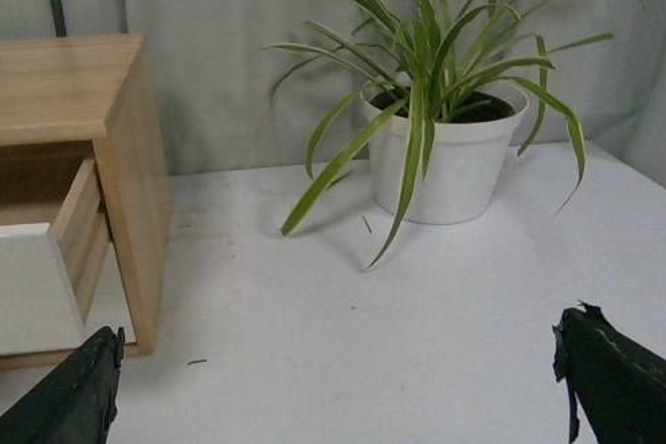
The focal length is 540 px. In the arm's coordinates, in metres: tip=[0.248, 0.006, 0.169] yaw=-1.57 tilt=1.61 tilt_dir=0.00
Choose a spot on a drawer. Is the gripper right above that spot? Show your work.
Drawer: at (22, 255)
Going straight down, the gripper lands: below the picture
Error right in the picture ~ -0.137 m
Error up in the picture ~ 0.149 m
Picture right, in the arm's axes = (cos(yaw), sin(yaw)) = (cos(-1.57), sin(-1.57)) = (0.001, -1.000)
Picture up, in the arm's axes = (-sin(yaw), cos(yaw)) = (1.000, 0.001)
Move = error right * picture right + error up * picture up = -0.137 * (0.001, -1.000) + 0.149 * (1.000, 0.001) = (0.149, 0.137) m
New position = tip + move = (0.248, 0.006) + (0.149, 0.137) = (0.397, 0.143) m
Distance to move = sqrt(0.149**2 + 0.137**2) = 0.202 m
Lined up (within 0.02 m)? 0.202 >= 0.02, so no
